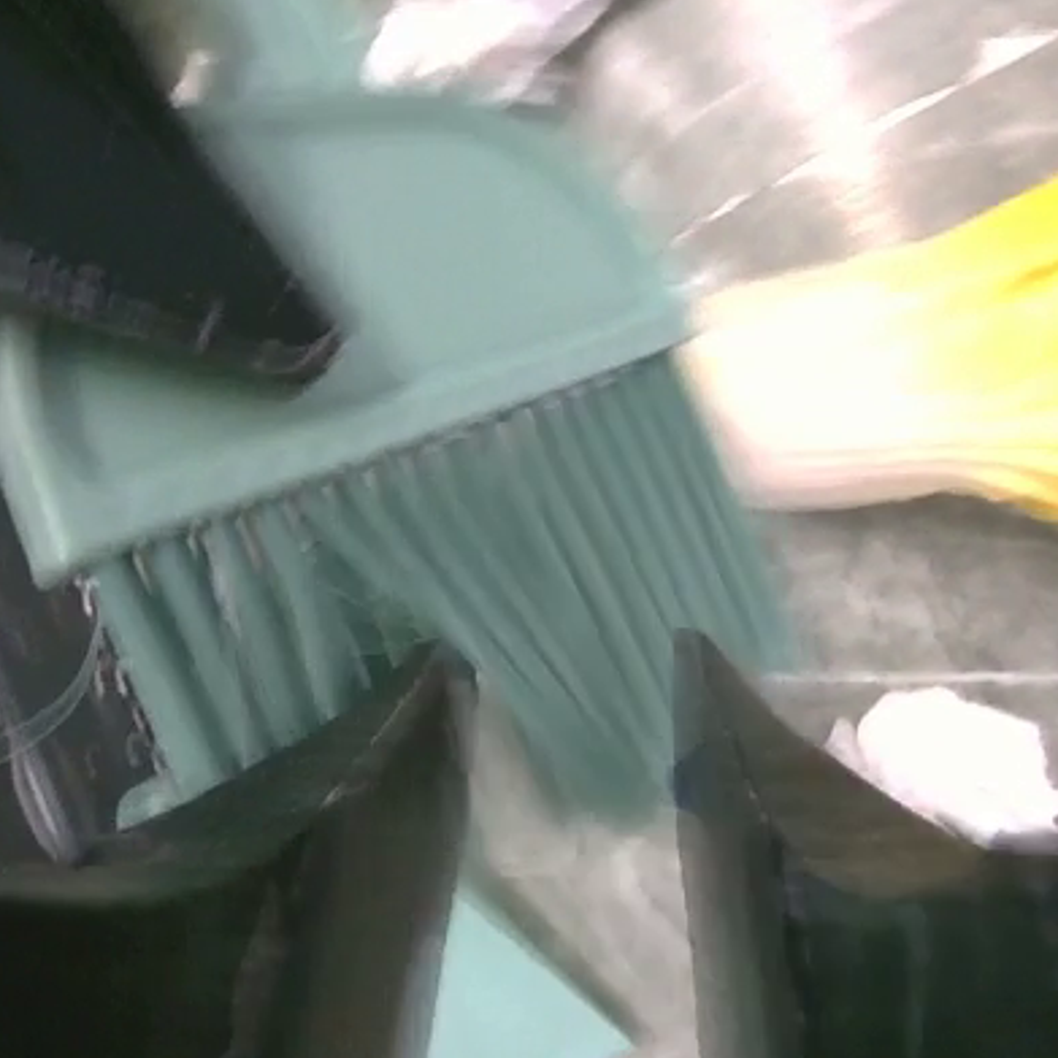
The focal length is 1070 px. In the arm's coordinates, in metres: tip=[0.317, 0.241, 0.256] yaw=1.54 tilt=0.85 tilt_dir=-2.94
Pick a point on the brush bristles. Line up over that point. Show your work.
Brush bristles: at (507, 585)
Spot straight below the gripper: (583, 649)
Offset right in the image ~ -0.009 m
Offset up in the image ~ 0.011 m
Image right, in the arm's axes = (cos(yaw), sin(yaw)) = (cos(1.54), sin(1.54)) = (0.031, 1.000)
Image up, in the arm's axes = (-sin(yaw), cos(yaw)) = (-1.000, 0.031)
Move = offset right * image right + offset up * image up = -0.009 * (0.031, 1.000) + 0.011 * (-1.000, 0.031) = (-0.011, -0.009) m
Target = tip + move = (0.317, 0.241) + (-0.011, -0.009) = (0.306, 0.232) m
Length of the move = sqrt((-0.011)**2 + (-0.009)**2) = 0.014 m
Lined up before moving (within 0.02 m)? 0.014 < 0.02, so yes
